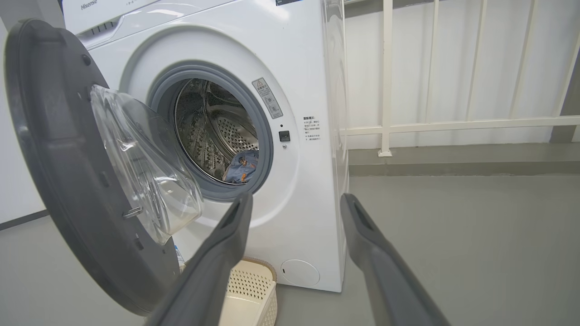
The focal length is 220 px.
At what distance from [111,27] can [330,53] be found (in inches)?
17.88

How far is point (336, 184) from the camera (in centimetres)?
46.0

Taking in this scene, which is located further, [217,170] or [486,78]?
[486,78]

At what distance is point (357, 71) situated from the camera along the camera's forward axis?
43.52 inches

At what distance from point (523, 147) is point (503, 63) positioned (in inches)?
17.13

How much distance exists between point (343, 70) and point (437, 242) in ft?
1.967

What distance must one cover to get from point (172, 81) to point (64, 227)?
0.360m

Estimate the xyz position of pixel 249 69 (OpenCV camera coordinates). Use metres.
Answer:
(-0.077, -0.172, 0.409)

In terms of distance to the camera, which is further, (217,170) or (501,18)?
(501,18)

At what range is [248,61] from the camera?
0.402 metres

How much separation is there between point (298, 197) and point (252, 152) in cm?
28.6

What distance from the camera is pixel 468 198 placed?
0.852 meters

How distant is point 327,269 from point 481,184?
0.856 m

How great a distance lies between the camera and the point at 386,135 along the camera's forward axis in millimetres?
1127

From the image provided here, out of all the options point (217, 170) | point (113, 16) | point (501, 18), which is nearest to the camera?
point (113, 16)

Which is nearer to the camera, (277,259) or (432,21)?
(277,259)

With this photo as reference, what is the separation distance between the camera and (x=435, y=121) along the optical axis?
3.620 ft

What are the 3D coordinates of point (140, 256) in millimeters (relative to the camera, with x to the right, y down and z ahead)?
(-165, 104, 236)

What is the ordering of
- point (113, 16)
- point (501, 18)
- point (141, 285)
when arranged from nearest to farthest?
point (141, 285) → point (113, 16) → point (501, 18)

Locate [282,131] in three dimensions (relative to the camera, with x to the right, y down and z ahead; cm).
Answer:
(-1.5, -6.2, 44.1)

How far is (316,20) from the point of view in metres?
0.338

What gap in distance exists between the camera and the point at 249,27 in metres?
0.367

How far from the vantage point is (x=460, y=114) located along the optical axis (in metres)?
1.060
